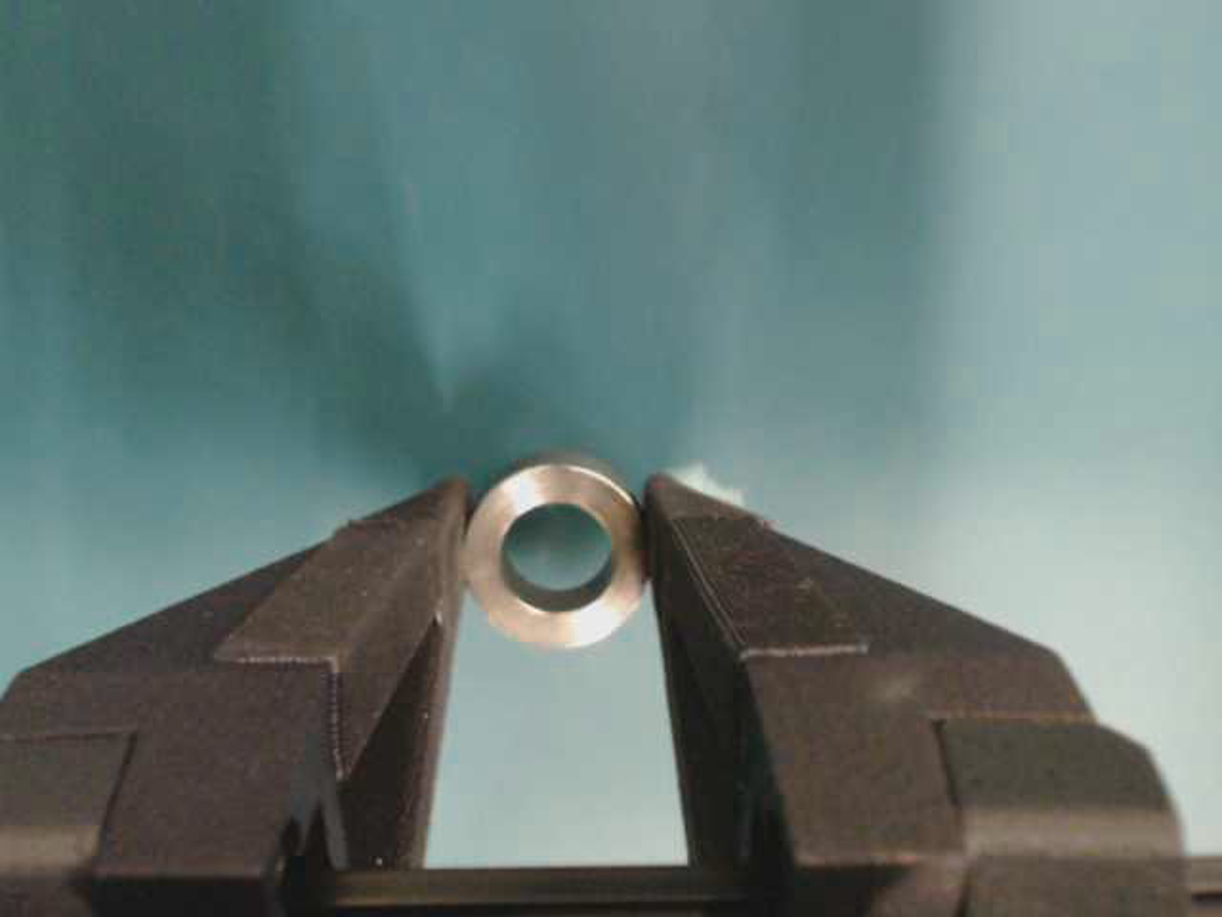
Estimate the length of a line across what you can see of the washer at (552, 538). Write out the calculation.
Real size ≈ 2.5 cm
Endpoints: (552, 463), (552, 646)
Size in the image = 646 - 463 = 183 px
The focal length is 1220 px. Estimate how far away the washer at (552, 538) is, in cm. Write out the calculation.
Distance from the camera = focal length * real size / size in the image = 1220 * 2.5 / 183 = 16.7 cm
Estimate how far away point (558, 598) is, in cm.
16.7
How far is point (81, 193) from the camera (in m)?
0.15
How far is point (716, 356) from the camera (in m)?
0.15
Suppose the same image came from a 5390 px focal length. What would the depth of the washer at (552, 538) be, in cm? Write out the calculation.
Distance from the camera = focal length * real size / size in the image = 5390 * 2.5 / 183 = 73.6 cm
